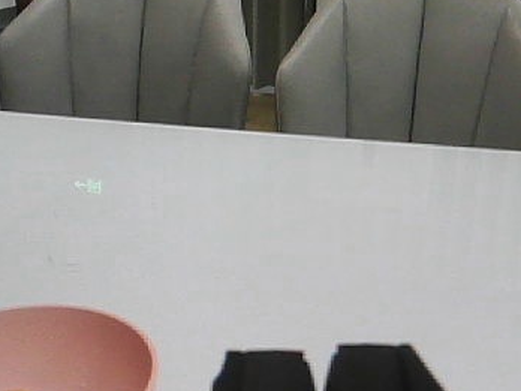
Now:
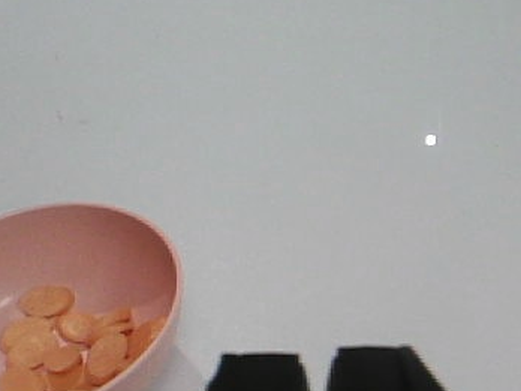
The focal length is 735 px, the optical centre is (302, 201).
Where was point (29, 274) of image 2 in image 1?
[0, 375]
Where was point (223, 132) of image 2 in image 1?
[206, 279]
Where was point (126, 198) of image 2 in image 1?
hidden
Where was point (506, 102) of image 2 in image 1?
[475, 271]
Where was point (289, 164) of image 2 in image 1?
[268, 307]
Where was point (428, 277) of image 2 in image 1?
out of view
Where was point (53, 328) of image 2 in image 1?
out of view
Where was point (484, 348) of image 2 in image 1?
out of view
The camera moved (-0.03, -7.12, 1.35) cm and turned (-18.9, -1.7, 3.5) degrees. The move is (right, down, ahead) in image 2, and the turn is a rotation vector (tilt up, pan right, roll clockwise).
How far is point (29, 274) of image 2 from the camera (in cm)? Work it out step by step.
Same point in image 1: (0, 375)
Lens distortion: small
Corrected for the turn = (0, 375) rotated by (18.9, 1.7, -3.5) degrees = (36, 146)
Parallax in y = 146 − 274 = -128 px
Pixels from centre = 146 − 201 = -55 px
Depth = (focal length × move down − pixels from centre × move ahead) ÷ parallax = (735 × (-7.12) − (-55) × 1.35) ÷ (-128) = (-5233.2 − (-74.25)) ÷ (-128) = -5158.95 ÷ (-128) = 40.3 cm
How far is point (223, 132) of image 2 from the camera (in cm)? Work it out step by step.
Same point in image 1: (206, 279)
Lens distortion: small
Corrected for the turn = (206, 279) rotated by (18.9, 1.7, -3.5) degrees = (224, 39)
Parallax in y = 39 − 132 = -93 px
Pixels from centre = 39 − 201 = -162 px
Depth = (focal length × move down − pixels from centre × move ahead) ÷ parallax = (735 × (-7.12) − (-162) × 1.35) ÷ (-93) = (-5233.2 − (-218.7)) ÷ (-93) = -5014.5 ÷ (-93) = 53.9 cm
